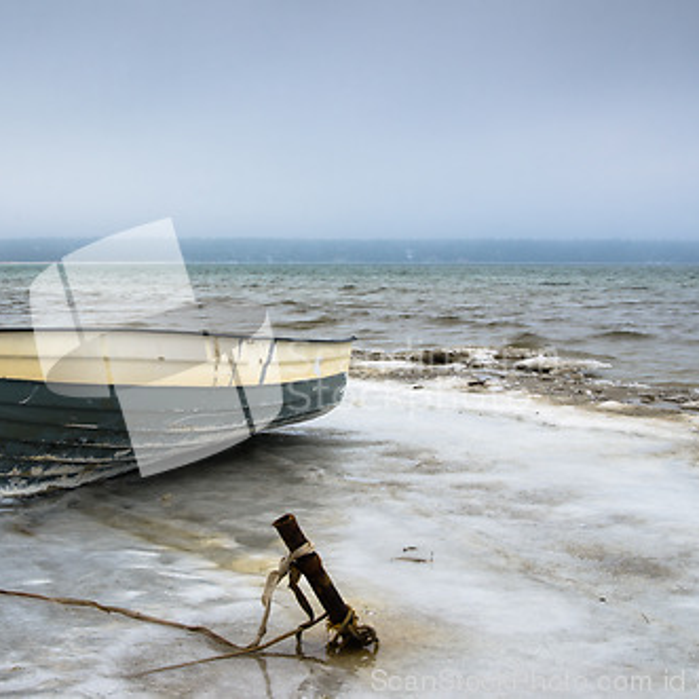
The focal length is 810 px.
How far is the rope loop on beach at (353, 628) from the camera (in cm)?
298.2
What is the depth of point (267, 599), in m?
2.990
